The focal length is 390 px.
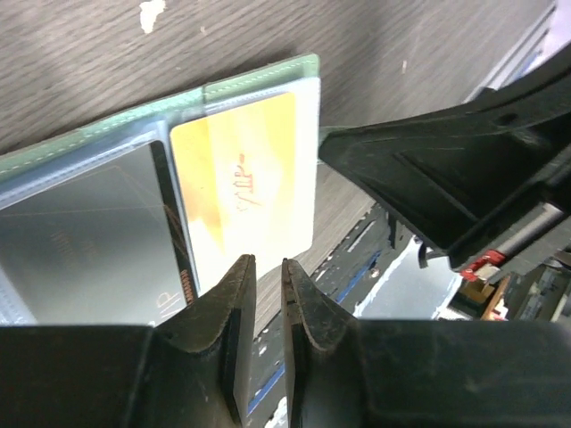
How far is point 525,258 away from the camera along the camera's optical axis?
0.164m

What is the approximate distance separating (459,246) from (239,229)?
0.102m

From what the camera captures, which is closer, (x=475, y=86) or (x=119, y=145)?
(x=119, y=145)

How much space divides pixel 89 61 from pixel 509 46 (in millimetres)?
457

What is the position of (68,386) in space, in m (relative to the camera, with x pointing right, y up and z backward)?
(-0.017, -0.014, -0.030)

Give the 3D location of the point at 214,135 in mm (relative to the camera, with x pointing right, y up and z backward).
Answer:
(-26, 28, -138)

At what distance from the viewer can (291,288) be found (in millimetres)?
106

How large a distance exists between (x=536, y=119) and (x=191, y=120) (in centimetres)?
12.7

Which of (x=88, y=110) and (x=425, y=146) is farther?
(x=425, y=146)

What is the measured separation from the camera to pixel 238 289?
0.103 meters

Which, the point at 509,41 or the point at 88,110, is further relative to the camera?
the point at 509,41

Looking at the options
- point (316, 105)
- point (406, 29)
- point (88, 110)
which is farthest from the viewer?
point (406, 29)

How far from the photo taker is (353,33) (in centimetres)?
19.5

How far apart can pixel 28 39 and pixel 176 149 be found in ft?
0.163

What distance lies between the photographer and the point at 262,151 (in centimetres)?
15.7

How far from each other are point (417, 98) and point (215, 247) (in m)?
0.206

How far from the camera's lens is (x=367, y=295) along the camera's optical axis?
1.222 feet

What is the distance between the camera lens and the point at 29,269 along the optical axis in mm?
105

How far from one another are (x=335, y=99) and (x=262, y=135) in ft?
0.229

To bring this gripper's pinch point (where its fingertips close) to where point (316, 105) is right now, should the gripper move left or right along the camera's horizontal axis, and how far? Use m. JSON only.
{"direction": "right", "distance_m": 0.020}

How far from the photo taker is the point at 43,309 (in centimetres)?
11.2

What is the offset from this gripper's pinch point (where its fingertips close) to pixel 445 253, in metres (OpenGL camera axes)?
(0.083, 0.000, -0.034)

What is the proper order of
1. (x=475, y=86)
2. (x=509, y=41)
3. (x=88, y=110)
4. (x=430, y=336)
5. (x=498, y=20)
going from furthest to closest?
1. (x=509, y=41)
2. (x=475, y=86)
3. (x=498, y=20)
4. (x=88, y=110)
5. (x=430, y=336)

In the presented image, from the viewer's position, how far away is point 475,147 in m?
0.166

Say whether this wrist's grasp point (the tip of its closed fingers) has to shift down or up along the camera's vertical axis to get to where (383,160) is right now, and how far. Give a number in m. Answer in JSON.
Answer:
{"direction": "up", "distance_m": 0.044}

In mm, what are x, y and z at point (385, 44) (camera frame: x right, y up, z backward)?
(57, 98, -223)

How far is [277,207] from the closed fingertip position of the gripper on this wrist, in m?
0.037
